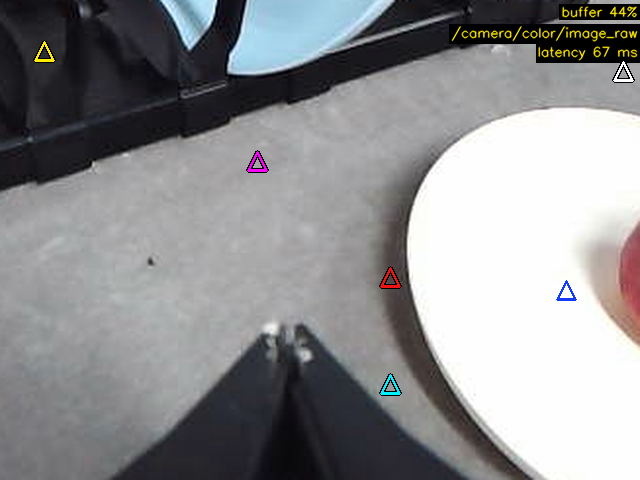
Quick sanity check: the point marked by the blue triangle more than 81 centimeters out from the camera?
No.

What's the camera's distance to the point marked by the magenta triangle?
39.3 centimeters.

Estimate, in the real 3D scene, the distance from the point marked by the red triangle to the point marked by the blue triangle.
7.2 centimeters.

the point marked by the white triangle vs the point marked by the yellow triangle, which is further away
The point marked by the white triangle.

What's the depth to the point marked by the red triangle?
36.5 centimeters.

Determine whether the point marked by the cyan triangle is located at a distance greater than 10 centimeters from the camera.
Yes.

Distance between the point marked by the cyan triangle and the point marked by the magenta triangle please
11.9 centimeters.

